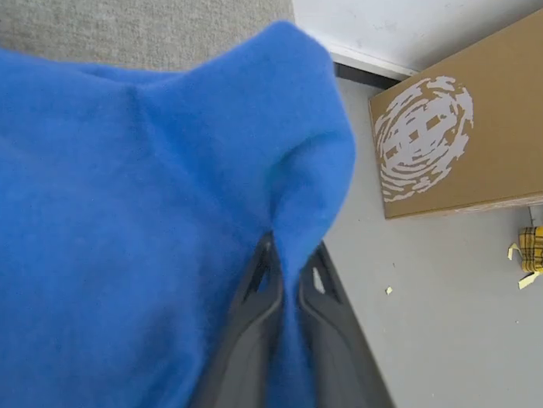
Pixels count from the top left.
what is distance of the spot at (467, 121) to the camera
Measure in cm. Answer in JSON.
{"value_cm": 56.6}
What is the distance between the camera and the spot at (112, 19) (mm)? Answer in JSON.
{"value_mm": 151}
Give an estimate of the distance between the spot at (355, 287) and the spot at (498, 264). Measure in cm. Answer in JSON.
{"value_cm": 45.7}
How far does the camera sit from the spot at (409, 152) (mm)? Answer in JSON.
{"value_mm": 664}
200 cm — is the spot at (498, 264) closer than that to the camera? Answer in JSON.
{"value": true}
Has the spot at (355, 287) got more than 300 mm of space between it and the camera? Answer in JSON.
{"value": true}
